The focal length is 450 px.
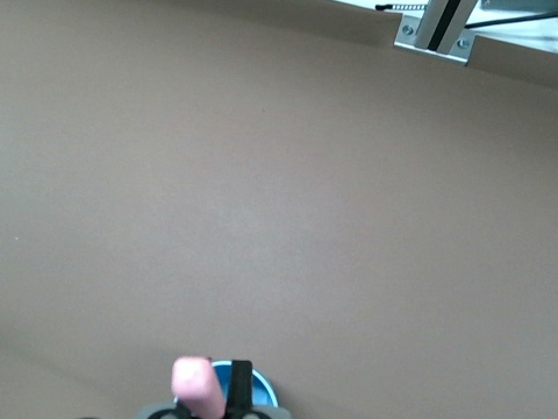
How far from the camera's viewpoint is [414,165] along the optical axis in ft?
1.534

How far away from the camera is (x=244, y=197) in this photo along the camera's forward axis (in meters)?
0.466

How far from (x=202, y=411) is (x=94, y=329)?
36.4 cm

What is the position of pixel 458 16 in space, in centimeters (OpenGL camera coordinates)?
(17.2, 18.4, -44.5)

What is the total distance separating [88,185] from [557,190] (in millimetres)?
479

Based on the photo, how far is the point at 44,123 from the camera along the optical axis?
0.498m

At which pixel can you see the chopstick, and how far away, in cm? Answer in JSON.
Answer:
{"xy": [194, 386], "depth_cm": 11.0}

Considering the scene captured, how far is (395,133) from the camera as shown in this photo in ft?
1.567

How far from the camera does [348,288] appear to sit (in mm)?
437

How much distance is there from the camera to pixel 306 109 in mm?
489

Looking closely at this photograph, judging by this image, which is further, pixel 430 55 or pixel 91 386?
pixel 430 55

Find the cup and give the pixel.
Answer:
(256,393)

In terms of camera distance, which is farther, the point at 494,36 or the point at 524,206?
the point at 494,36

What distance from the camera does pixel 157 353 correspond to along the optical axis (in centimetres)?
42.7

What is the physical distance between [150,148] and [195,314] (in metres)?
0.186

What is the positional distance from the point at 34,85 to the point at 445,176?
1.541 ft

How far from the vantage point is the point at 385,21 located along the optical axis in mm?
513

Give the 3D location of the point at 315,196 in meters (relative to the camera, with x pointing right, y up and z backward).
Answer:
(0.037, 0.013, -0.463)

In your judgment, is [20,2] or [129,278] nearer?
[129,278]
